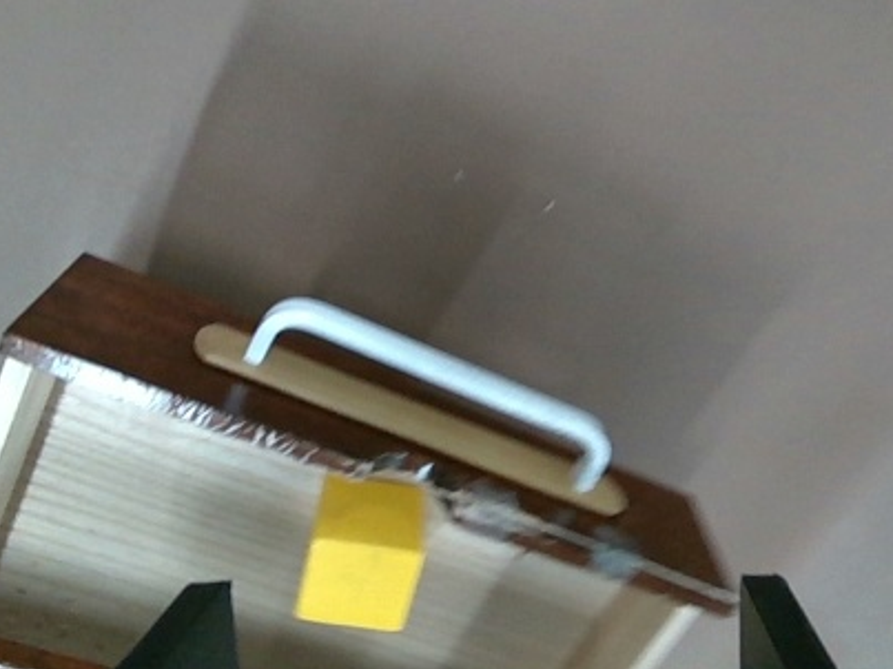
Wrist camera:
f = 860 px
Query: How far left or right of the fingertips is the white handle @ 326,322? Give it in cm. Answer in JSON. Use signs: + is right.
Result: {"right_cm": -7.5}
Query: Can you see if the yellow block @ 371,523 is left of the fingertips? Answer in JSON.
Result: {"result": true}
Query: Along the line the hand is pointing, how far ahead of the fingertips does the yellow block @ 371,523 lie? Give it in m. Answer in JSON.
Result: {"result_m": 0.213}
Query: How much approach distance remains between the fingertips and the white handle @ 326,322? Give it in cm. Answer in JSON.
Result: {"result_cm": 18.5}
